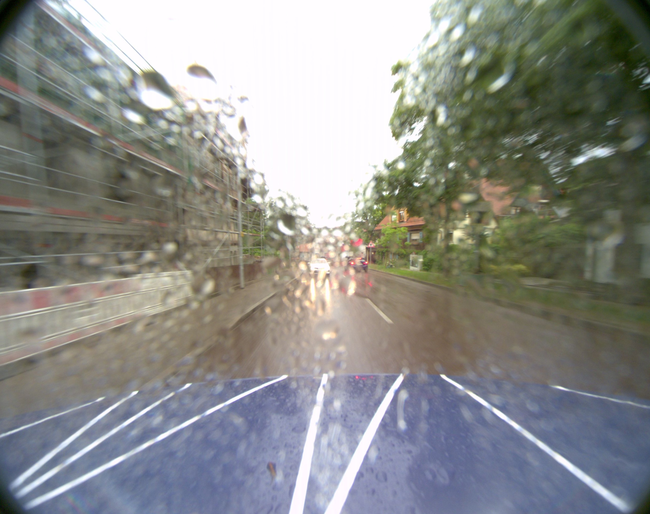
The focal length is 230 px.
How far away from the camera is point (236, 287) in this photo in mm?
10329

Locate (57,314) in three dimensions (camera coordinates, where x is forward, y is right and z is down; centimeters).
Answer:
(348, -409, 84)

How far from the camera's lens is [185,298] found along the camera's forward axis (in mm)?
6882

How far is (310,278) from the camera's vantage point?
1875 cm

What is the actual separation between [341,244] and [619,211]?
166 ft

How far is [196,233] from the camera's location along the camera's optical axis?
11460 mm

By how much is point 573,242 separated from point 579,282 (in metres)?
9.42

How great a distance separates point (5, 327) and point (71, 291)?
6488mm

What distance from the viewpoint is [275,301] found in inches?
347

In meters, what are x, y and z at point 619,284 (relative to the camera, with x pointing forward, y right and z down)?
(5.37, 6.90, 0.59)

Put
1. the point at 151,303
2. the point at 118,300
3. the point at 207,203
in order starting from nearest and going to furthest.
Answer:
the point at 118,300
the point at 151,303
the point at 207,203

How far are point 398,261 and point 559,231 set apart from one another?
1591 cm

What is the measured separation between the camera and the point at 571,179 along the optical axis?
8.19 m

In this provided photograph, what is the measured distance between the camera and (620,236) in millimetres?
5275

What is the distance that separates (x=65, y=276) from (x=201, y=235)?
6032mm

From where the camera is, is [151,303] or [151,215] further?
[151,215]

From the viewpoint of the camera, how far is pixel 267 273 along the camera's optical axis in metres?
15.6

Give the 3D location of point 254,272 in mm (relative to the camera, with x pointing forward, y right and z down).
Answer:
(12556, -3972, 726)

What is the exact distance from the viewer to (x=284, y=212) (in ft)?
110

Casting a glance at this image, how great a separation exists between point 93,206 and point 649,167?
711 inches

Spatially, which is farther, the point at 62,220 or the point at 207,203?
the point at 207,203

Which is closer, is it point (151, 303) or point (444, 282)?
point (151, 303)

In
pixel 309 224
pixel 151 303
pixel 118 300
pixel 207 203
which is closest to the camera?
pixel 118 300
